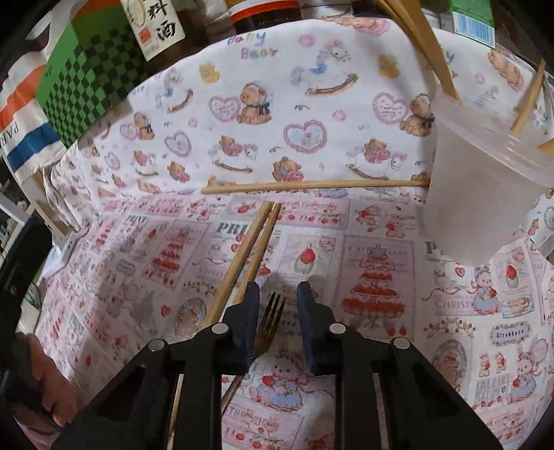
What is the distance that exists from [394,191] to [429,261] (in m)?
0.074

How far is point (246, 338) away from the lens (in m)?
0.075

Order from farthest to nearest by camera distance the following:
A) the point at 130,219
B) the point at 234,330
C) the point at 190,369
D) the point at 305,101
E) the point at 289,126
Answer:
the point at 130,219
the point at 289,126
the point at 305,101
the point at 234,330
the point at 190,369

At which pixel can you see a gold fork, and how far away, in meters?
(272,320), 0.124 meters

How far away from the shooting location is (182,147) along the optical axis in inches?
7.71

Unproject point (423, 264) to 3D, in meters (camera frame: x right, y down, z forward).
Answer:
(0.102, 0.022, 0.121)

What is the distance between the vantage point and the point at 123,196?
0.946 ft

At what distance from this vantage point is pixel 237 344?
7.2 cm

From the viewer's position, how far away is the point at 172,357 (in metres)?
0.062

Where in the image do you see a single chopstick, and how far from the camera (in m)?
(311, 186), 0.194 m

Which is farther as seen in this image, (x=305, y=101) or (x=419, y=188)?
(x=419, y=188)

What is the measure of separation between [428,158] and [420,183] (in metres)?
0.028

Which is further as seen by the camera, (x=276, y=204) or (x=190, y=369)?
(x=276, y=204)

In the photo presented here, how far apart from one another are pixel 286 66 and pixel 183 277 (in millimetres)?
182

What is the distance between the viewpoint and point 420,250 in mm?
129

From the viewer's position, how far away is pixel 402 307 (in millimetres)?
109

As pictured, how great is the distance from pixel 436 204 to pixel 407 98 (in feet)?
0.264

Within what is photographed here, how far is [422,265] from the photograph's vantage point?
0.121m

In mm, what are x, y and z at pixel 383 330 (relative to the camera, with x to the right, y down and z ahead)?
(62, 57, 104)

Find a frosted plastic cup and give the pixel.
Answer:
(485, 193)
